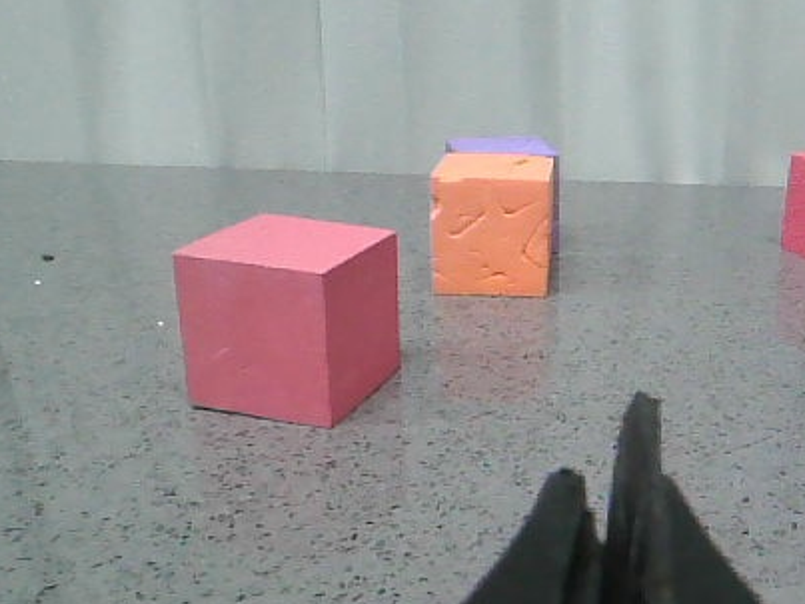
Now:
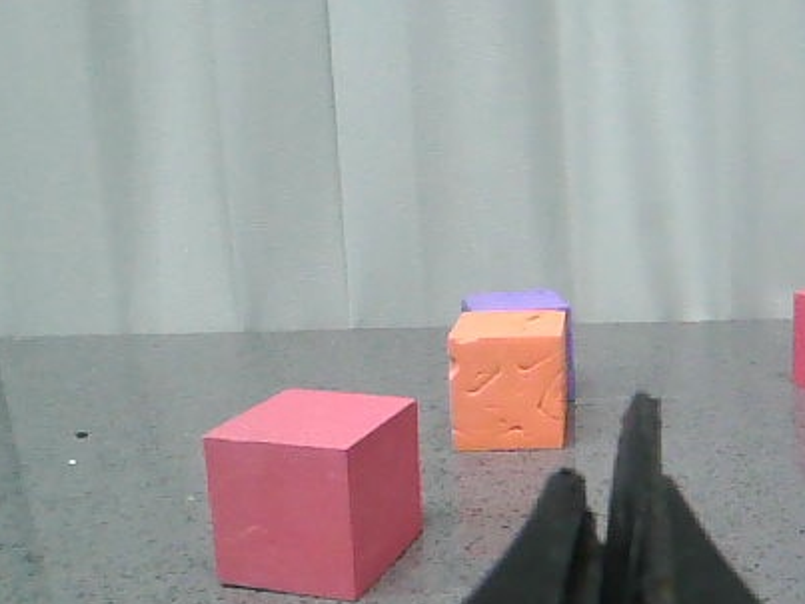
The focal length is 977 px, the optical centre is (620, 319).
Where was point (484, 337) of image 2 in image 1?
[469, 177]
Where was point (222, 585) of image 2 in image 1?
[193, 406]
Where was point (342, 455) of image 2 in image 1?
[319, 279]
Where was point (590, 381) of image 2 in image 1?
[575, 236]
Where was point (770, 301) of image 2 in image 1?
[763, 167]
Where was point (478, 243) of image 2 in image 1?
[464, 89]
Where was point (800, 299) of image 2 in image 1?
[796, 160]
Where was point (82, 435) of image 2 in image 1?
[49, 257]
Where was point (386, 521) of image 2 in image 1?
[364, 351]
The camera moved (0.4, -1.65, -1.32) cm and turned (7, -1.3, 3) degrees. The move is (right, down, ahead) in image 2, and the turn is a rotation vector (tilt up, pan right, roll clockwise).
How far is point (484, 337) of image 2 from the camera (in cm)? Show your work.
In image 1: (469, 177)
Lens distortion: small
With the camera's turn undone = (469, 177) rotated by (-7, 1.3, -3) degrees = (489, 305)
Disparity in y = 305 - 337 = -32 px
Pixels from centre = 305 - 319 = -14 px
Depth = (focal length * move down - pixels from centre * move ahead) / disparity = (977 * (-1.65) - (-14) * (-1.32)) / (-32) = (-1612.05 - 18.48) / (-32) = -1630.53 / (-32) = 51.0 cm
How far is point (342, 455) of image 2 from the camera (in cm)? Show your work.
In image 1: (319, 279)
Lens distortion: small
With the camera's turn undone = (319, 279) rotated by (-7, 1.3, -3) degrees = (344, 414)
Disparity in y = 414 - 455 = -41 px
Pixels from centre = 414 - 319 = 95 px
Depth = (focal length * move down - pixels from centre * move ahead) / disparity = (977 * (-1.65) - 95 * (-1.32)) / (-41) = (-1612.05 - (-125.4)) / (-41) = -1486.65 / (-41) = 36.3 cm
